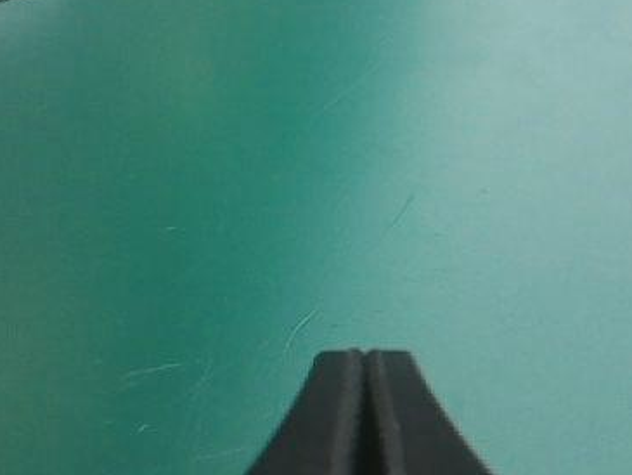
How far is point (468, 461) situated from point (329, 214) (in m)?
0.31

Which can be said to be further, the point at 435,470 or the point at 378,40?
the point at 378,40

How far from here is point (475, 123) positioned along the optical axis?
0.44m

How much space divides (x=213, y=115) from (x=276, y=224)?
0.09 metres

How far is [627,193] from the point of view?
1.313 ft

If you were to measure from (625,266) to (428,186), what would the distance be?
0.10 meters

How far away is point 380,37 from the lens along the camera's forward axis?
505 millimetres

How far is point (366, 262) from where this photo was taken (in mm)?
375

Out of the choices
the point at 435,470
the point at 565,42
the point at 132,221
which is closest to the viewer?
the point at 435,470

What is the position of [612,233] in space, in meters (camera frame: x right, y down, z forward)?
(0.134, -0.002, 0.382)

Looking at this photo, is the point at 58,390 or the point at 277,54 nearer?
the point at 58,390

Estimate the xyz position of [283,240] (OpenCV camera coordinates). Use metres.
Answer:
(-0.015, 0.001, 0.386)

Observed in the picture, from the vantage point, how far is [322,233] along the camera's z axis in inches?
15.32

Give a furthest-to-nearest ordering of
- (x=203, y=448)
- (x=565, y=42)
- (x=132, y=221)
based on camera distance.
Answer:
(x=565, y=42) > (x=132, y=221) > (x=203, y=448)

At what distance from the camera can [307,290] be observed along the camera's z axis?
1.198 ft

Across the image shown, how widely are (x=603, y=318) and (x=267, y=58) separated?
0.806 ft

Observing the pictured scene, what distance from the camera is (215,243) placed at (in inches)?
15.22

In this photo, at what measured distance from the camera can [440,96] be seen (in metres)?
0.46

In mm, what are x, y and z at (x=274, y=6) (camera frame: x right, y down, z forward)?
(-26, -146, 534)

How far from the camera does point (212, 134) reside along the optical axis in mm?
442

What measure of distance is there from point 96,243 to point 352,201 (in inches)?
4.64

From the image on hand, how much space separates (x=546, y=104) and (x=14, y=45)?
309 mm
